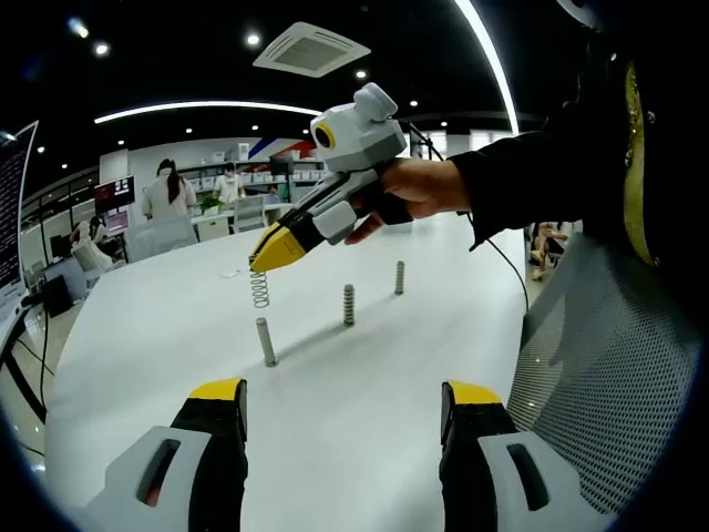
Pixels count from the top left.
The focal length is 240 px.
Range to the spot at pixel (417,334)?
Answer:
294 mm
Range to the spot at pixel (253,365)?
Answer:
240 mm
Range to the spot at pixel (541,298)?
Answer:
291 mm
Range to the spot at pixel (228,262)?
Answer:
620 mm
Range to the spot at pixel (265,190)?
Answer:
4885 mm
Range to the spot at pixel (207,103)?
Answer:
2386 mm
